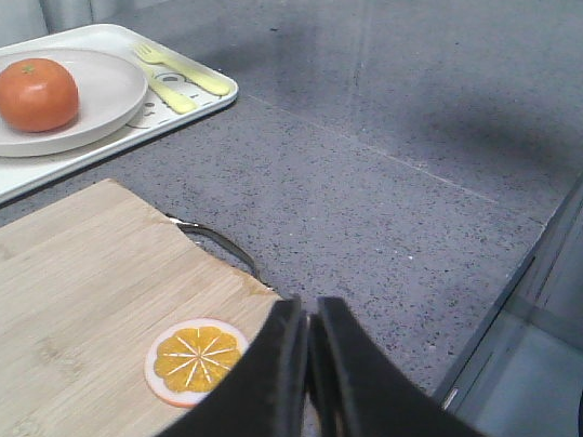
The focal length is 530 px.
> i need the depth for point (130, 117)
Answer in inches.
20.4 inches
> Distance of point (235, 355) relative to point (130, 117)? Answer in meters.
0.303 meters
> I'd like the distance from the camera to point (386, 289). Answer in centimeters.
37.2 centimeters
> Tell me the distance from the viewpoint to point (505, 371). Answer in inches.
51.4 inches
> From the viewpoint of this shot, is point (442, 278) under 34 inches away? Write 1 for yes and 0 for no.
1
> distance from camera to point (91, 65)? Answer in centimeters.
59.4 centimeters
